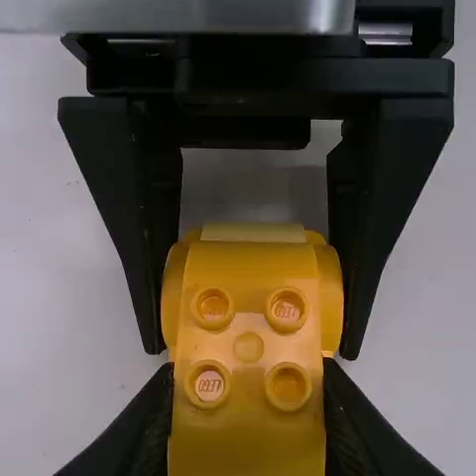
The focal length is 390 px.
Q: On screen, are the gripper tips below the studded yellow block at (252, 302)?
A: yes
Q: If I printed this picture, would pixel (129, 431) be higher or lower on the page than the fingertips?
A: lower
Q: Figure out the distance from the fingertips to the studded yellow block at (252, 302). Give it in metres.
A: 0.021 metres
